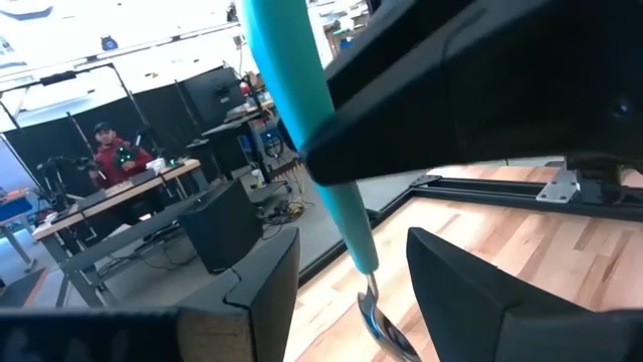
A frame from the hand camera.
Q1. Tell me if pixel [9, 204] is farther away than pixel [519, 207].
A1. Yes

Q2. What's the difference between how far pixel [221, 25] is and how far pixel [443, 225] is from the camera?
A2. 3.97 m

Q3. Does pixel [53, 124] or pixel [150, 216] sit farther from the camera?
A3. Pixel [53, 124]

Q4. Does pixel [262, 169] fall at a range of less than 3 m from the camera?
A4. No

